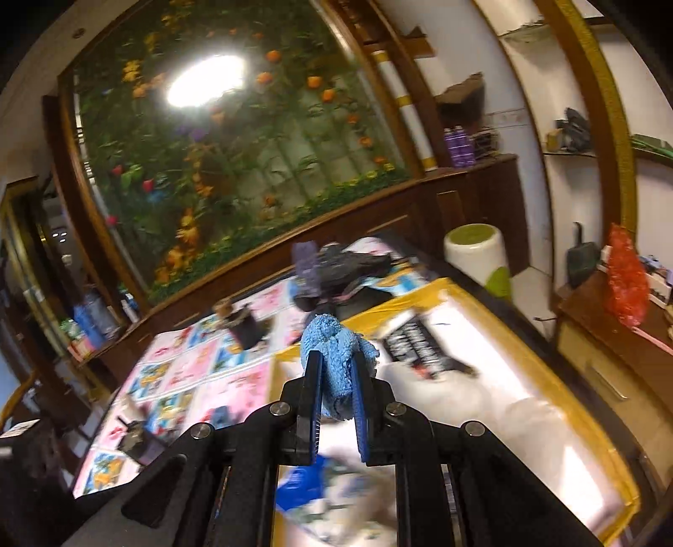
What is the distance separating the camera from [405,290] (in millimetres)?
385

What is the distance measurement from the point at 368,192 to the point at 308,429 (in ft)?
4.401

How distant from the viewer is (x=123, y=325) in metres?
1.324

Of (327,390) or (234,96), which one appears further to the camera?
(234,96)

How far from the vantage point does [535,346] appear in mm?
198

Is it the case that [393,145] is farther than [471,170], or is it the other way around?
[393,145]

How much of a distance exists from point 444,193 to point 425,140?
38.1 cm

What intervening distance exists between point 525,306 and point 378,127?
1253mm

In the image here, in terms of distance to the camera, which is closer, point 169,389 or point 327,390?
point 327,390

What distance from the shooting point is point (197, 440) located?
0.060m

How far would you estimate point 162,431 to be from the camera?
311mm

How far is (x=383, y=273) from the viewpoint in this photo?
450 mm

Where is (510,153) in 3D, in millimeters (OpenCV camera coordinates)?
(1024, -784, 1063)

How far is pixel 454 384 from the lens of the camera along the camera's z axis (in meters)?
0.163

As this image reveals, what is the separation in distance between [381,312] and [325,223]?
3.369ft

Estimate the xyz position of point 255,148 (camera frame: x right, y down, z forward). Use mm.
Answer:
(-392, -733, 1154)

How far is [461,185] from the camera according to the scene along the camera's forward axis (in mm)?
1125

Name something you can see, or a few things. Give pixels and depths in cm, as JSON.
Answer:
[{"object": "blue towel", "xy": [336, 357], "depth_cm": 11.8}]
